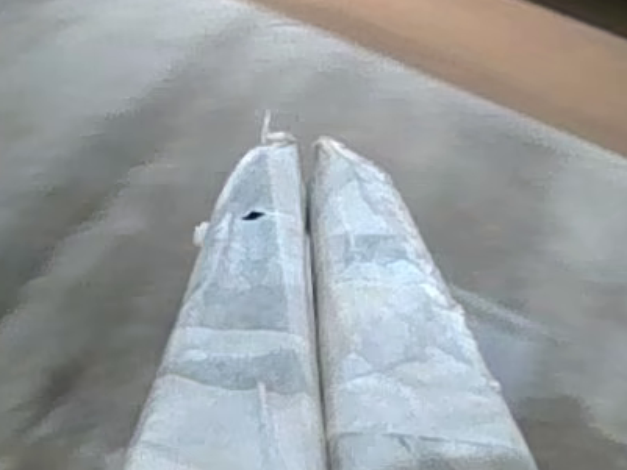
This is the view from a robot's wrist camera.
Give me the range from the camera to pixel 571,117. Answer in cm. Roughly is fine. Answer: 142 centimeters
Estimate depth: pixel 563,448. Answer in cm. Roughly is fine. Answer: 99 centimeters
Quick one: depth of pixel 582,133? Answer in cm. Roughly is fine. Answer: 140 centimeters
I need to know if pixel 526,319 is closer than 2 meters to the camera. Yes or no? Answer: yes
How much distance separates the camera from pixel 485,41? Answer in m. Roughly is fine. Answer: 1.52 meters
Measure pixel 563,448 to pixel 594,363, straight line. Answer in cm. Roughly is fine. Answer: 13 centimeters
